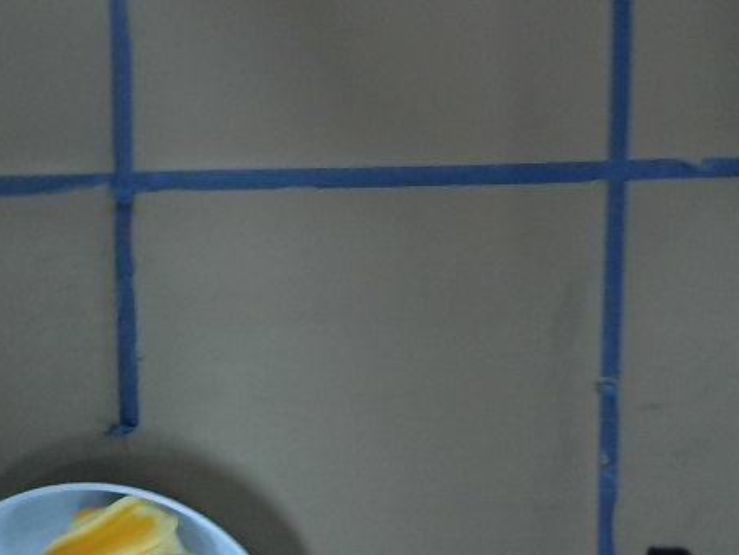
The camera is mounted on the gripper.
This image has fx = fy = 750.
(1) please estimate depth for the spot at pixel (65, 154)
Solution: about 36.7 cm
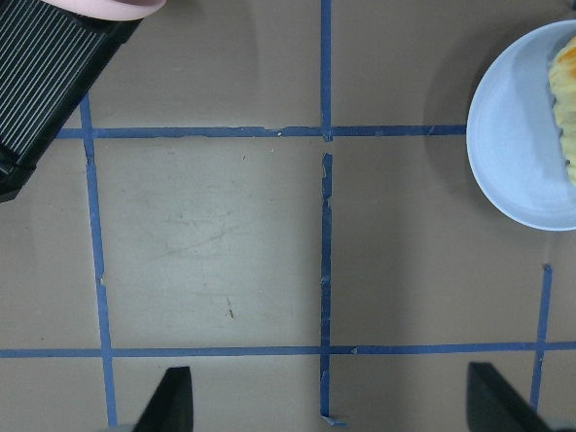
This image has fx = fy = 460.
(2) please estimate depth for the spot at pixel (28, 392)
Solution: about 54.2 cm
